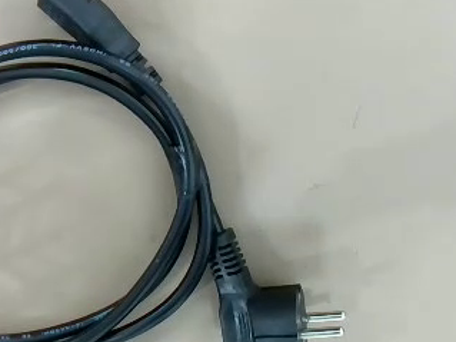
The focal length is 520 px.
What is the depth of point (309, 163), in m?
0.227
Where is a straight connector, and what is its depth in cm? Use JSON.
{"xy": [85, 9], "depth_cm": 18.2}
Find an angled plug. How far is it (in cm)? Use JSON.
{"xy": [266, 319], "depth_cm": 21.1}
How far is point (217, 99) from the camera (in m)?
0.216
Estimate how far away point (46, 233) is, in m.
0.222
